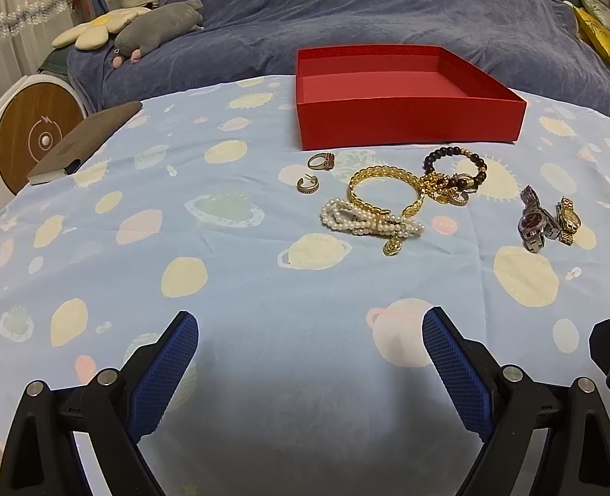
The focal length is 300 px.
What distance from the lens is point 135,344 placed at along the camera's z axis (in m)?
0.155

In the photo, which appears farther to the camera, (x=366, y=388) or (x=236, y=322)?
(x=236, y=322)

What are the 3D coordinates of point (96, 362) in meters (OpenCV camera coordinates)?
(-0.134, 0.075, 0.147)

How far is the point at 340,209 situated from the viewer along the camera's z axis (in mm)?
209

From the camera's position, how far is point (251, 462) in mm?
111

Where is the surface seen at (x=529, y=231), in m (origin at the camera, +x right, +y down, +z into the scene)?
(0.164, -0.010, 0.172)

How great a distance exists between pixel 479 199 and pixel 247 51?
85.5cm

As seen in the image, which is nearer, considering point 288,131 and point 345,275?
point 345,275

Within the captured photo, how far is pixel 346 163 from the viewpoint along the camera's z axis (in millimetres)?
250

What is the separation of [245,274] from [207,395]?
7.9 centimetres

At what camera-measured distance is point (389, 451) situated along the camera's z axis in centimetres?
10.9

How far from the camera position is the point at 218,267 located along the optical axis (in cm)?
19.0

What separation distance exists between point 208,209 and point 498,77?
0.940m

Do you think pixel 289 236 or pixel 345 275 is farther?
pixel 289 236

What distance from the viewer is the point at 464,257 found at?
0.571 ft

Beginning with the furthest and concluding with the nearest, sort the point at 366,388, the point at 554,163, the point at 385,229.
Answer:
1. the point at 554,163
2. the point at 385,229
3. the point at 366,388

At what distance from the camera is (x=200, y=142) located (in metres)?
0.307

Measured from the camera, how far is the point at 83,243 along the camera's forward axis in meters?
0.221

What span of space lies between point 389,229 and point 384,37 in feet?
2.640

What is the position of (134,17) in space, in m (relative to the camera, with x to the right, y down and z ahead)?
(-0.717, -0.931, 0.787)

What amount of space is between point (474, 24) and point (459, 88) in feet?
2.739

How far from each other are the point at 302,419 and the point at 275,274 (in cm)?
8.8

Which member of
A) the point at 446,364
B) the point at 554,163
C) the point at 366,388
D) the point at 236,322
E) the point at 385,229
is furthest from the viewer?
the point at 554,163
